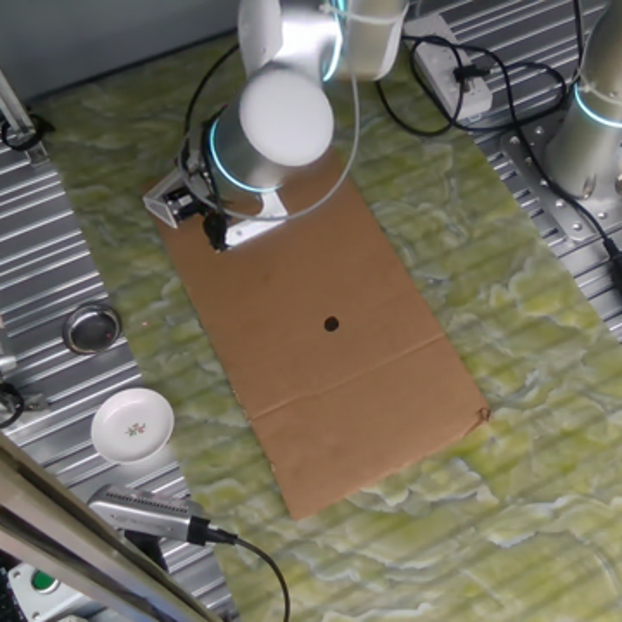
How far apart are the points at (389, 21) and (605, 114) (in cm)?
37.3
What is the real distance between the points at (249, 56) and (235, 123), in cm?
8.7
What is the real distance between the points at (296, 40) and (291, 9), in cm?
3.6
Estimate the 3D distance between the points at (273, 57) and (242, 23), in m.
0.083
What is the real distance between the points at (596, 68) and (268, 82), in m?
0.483
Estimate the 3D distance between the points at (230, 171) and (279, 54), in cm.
15.1
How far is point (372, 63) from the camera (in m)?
0.887
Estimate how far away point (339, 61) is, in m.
0.867
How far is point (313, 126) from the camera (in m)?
0.767
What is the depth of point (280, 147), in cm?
76.5
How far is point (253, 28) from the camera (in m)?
0.820
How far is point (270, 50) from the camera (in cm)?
80.1
